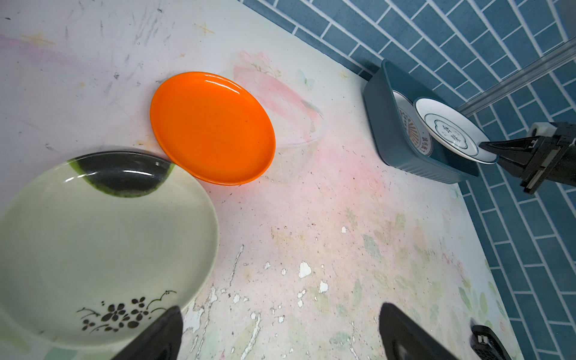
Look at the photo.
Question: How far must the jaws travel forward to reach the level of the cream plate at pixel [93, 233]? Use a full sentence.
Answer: The approach-axis offset between the TCP and the cream plate at pixel [93, 233] is 8.3 centimeters.

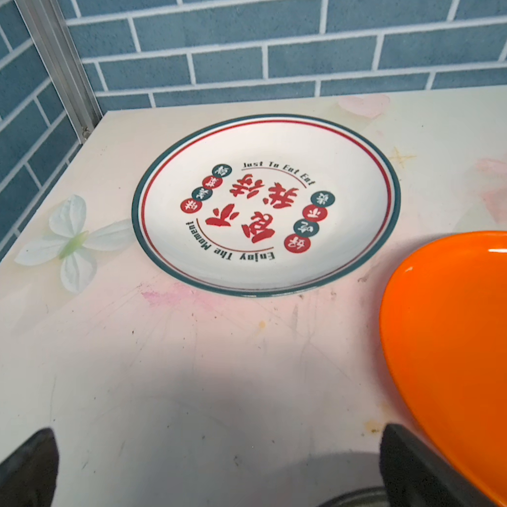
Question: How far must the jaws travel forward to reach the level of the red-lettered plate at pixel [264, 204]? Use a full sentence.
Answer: The approach-axis offset between the TCP and the red-lettered plate at pixel [264, 204] is 20.3 centimeters.

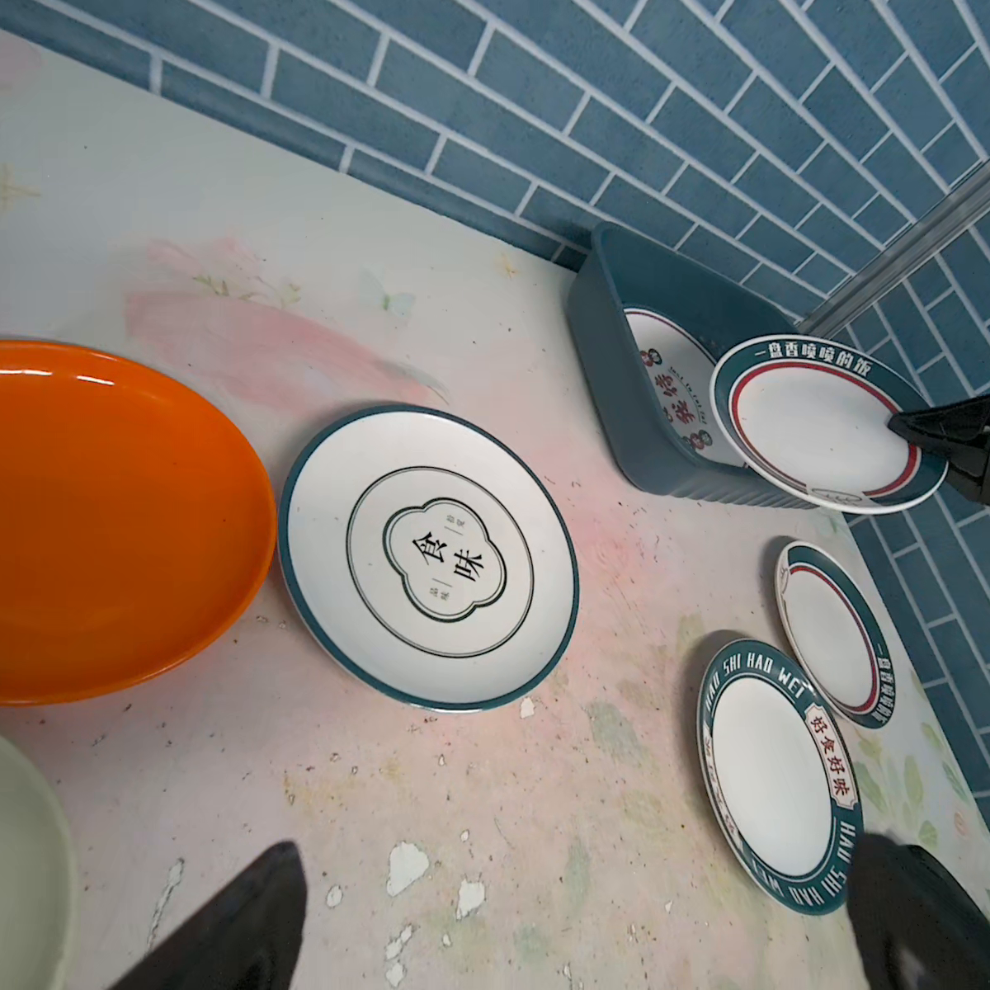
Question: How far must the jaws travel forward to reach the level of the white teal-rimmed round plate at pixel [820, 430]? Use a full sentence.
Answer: The approach-axis offset between the TCP and the white teal-rimmed round plate at pixel [820, 430] is 35.4 centimeters.

